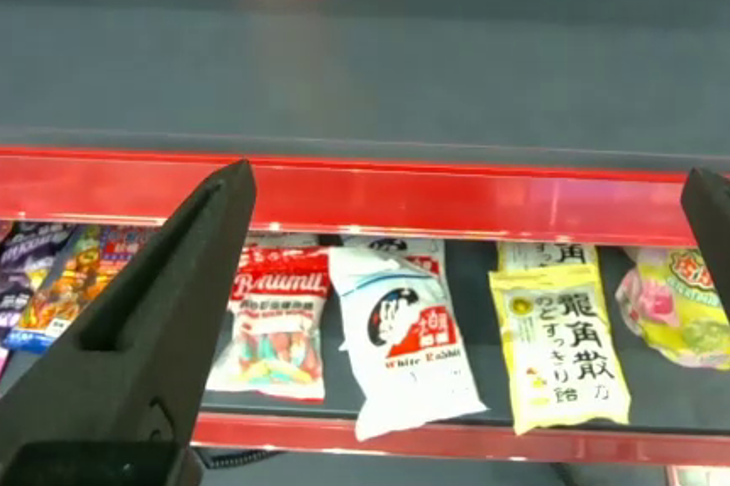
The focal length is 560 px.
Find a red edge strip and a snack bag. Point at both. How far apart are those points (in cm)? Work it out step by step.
Red edge strip: at (226, 429), depth ≈ 53.7 cm
Snack bag: at (569, 386), depth ≈ 54.6 cm
Difference in the image plane ≈ 33.4 cm
Depth difference = 54.6 - 53.7 = 0.9 cm
Distance = √(difference in the image plane² + depth difference²) = √(33.4² + 0.9²) = 33.4 cm
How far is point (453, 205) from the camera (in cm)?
26.9
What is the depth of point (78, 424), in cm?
6.9
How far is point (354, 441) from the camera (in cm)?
54.4
